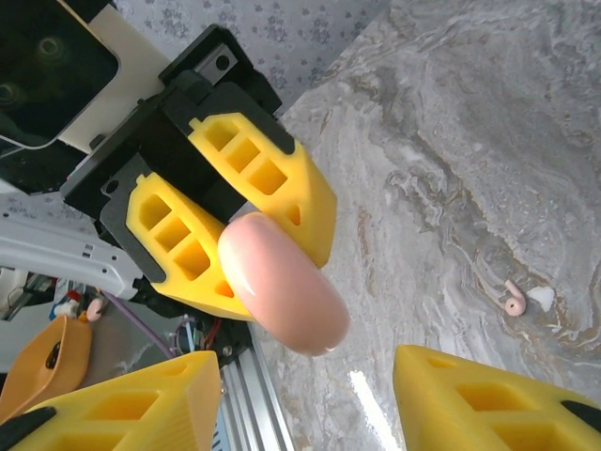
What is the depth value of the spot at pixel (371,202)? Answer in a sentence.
In camera coordinates, the spot at pixel (371,202) has a depth of 47.5 cm.
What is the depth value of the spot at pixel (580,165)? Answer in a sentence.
In camera coordinates, the spot at pixel (580,165) has a depth of 33.8 cm.
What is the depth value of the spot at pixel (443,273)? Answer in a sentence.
In camera coordinates, the spot at pixel (443,273) has a depth of 37.7 cm.
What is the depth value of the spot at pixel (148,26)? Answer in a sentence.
In camera coordinates, the spot at pixel (148,26) has a depth of 57.5 cm.
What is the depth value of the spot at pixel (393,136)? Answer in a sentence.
In camera coordinates, the spot at pixel (393,136) has a depth of 49.9 cm.
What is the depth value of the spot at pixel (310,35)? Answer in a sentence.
In camera coordinates, the spot at pixel (310,35) has a depth of 68.3 cm.
